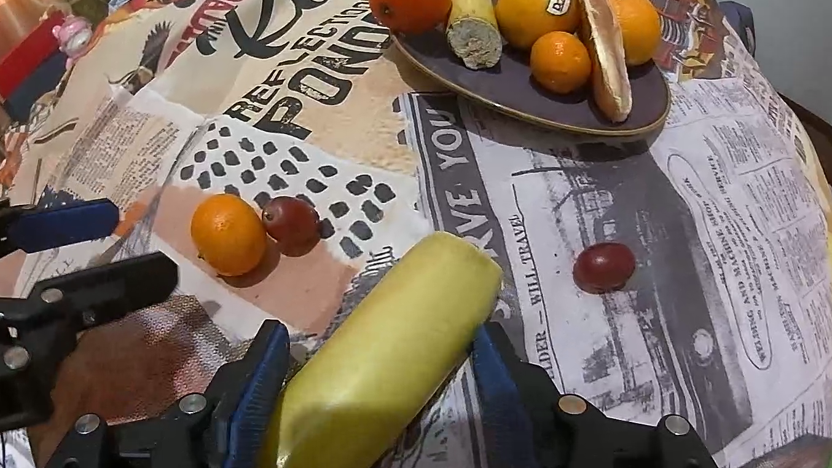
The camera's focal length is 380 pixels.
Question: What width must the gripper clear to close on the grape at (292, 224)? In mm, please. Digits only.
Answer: 23

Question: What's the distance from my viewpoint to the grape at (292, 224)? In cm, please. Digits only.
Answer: 14.9

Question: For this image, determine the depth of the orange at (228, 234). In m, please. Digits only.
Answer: 0.134

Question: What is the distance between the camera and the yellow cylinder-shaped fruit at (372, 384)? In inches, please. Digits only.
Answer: 3.8

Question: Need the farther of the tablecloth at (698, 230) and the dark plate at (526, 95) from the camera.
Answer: dark plate

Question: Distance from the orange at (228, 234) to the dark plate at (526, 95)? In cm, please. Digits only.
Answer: 17.2

